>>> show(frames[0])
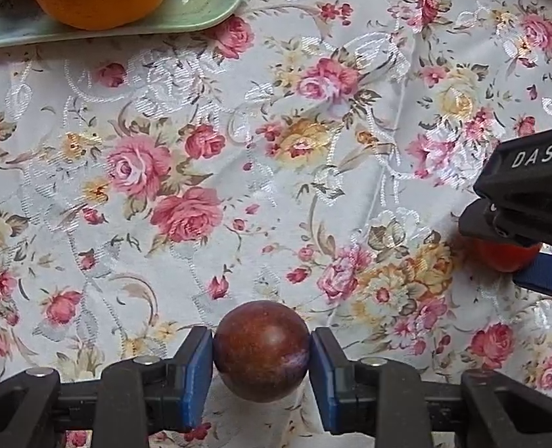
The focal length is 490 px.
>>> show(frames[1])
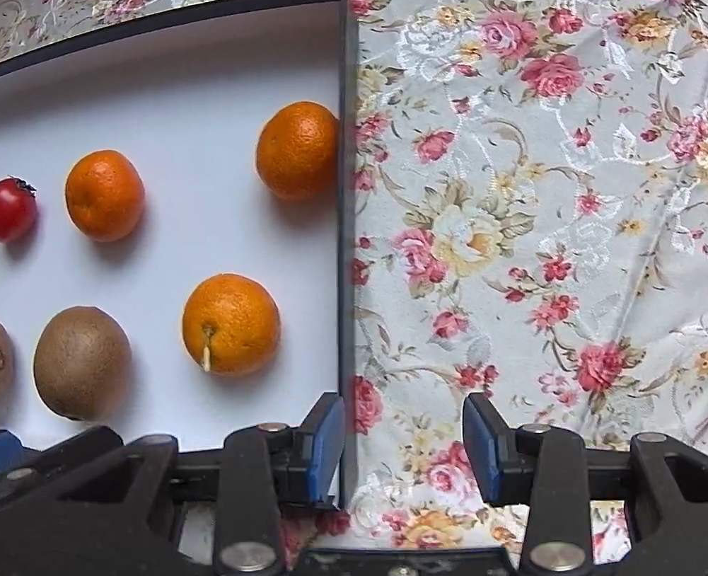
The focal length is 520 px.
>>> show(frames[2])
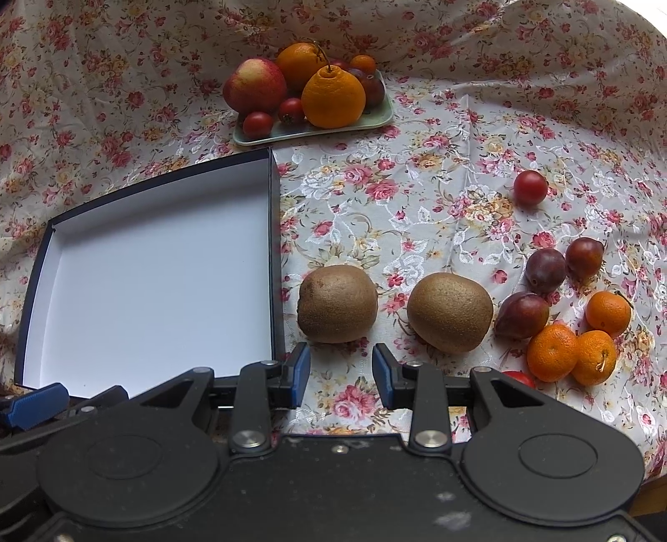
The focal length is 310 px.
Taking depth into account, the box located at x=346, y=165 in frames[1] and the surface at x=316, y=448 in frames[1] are 12.0 cm apart.
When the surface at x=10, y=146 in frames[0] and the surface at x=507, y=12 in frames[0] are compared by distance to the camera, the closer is the surface at x=10, y=146 in frames[0].
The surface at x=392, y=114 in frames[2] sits 30.3 cm from the camera.
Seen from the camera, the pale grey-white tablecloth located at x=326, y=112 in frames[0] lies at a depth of 21.4 cm.
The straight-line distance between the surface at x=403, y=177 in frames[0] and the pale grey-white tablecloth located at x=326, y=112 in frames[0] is 4.6 cm.
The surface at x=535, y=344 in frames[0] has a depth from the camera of 21.9 cm.
